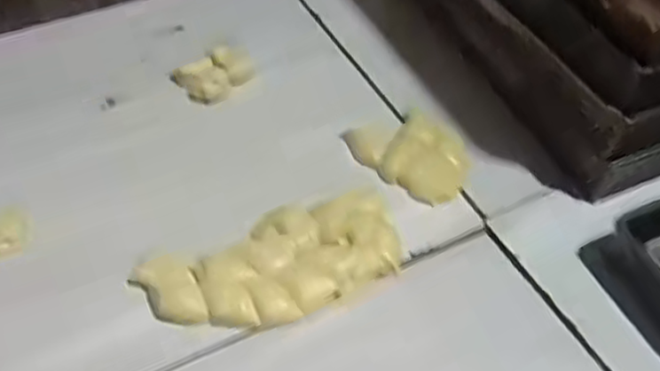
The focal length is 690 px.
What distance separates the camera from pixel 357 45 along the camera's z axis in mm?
875

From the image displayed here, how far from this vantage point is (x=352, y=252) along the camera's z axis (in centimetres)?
63.1

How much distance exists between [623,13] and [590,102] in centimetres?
9.0

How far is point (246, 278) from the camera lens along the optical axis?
61.3 cm

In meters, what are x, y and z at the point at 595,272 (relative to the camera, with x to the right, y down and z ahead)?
(0.249, 0.081, 0.649)

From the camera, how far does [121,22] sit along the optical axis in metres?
0.841

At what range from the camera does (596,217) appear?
683mm

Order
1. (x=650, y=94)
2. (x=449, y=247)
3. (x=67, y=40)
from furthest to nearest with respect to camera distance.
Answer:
(x=67, y=40)
(x=449, y=247)
(x=650, y=94)

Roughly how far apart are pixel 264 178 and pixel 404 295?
1.135ft

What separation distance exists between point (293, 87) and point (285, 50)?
48mm

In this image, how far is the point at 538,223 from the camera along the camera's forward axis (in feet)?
2.272

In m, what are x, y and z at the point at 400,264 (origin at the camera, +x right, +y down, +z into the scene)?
(0.066, 0.074, 0.648)

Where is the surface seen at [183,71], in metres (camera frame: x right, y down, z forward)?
(-0.166, -0.129, 0.785)

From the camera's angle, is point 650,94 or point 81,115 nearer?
point 650,94

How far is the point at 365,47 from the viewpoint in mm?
873

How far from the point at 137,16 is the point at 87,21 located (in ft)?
0.196

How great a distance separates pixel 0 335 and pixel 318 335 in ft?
0.916

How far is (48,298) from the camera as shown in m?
0.633

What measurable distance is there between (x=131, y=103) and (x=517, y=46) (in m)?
0.472

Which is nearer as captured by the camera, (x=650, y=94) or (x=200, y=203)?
(x=650, y=94)

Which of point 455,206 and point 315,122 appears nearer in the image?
point 455,206

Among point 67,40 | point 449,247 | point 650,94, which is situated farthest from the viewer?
point 67,40

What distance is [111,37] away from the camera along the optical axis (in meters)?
0.846
